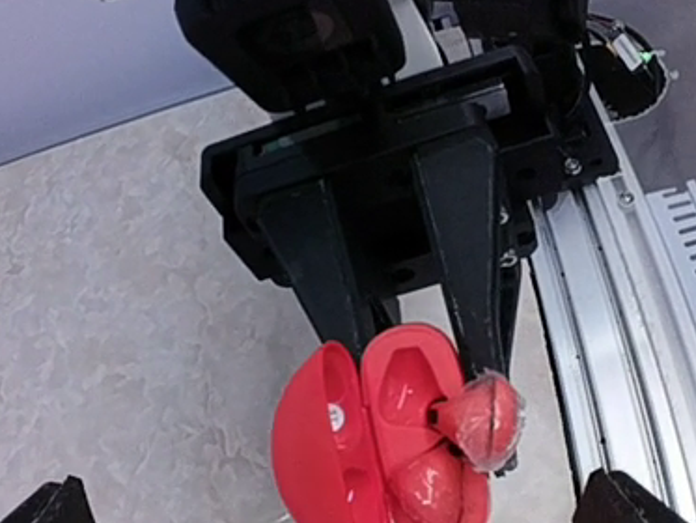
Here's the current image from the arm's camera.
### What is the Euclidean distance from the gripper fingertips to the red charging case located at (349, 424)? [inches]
approx 1.0 inches

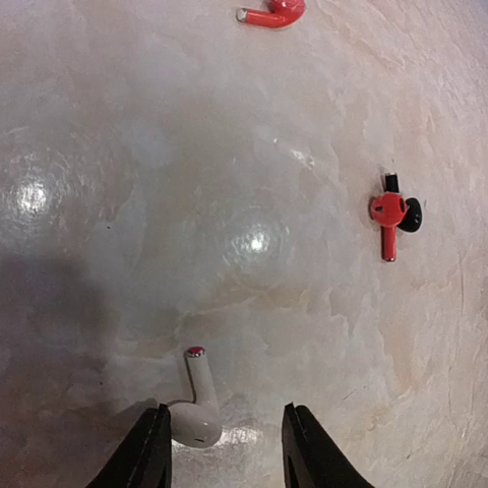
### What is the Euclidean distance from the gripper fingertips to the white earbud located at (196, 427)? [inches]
approx 0.6 inches

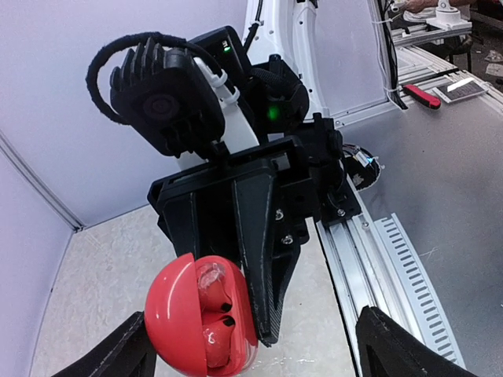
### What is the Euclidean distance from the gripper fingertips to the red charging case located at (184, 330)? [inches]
approx 1.1 inches

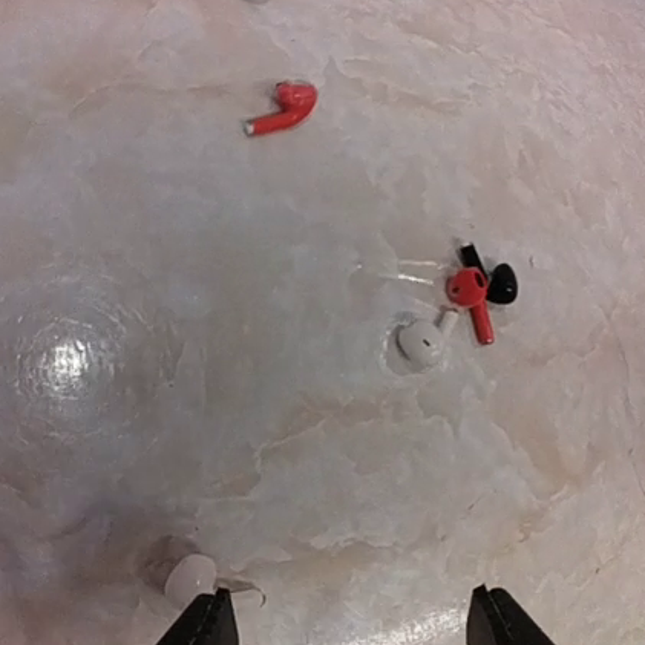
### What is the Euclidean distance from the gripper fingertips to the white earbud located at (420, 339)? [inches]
approx 4.6 inches

